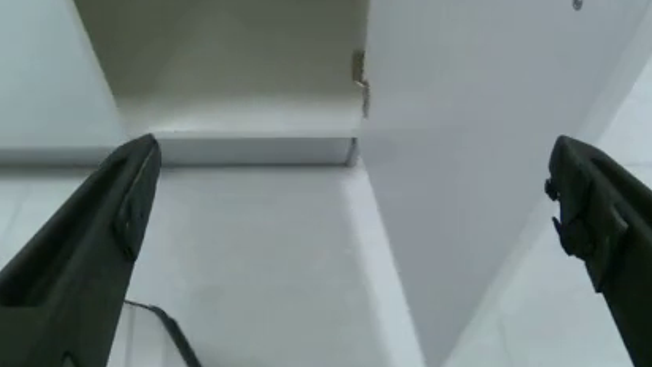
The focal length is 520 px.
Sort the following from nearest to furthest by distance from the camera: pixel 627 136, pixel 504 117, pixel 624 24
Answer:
1. pixel 624 24
2. pixel 504 117
3. pixel 627 136

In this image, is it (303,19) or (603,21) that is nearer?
(603,21)

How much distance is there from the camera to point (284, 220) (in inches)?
33.45

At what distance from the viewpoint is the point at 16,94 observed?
722mm

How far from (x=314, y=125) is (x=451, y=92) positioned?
1.402 feet

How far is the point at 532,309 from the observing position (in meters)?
0.773

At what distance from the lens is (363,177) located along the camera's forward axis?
0.897 m

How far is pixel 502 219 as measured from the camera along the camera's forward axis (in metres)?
0.353

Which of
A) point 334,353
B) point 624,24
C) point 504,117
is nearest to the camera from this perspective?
point 624,24

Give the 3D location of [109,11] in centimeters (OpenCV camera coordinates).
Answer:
(-41.6, -32.9, 95.8)

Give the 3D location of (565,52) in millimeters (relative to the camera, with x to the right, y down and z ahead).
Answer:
(119, -65, 253)

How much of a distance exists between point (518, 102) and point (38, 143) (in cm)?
76.9

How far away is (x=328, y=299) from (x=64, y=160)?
1.778 feet

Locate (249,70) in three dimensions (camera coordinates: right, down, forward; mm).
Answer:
(-135, -196, 875)

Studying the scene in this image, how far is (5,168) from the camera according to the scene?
91.1 centimetres

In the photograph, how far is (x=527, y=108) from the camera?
0.971ft

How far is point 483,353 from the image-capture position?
73.5cm

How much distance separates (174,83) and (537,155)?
2.299 feet

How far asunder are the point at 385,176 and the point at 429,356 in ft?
0.736

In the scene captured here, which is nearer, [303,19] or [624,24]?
[624,24]

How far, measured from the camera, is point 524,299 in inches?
30.78

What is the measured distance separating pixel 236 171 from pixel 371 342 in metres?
0.371

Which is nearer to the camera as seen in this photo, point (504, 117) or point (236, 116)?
point (504, 117)
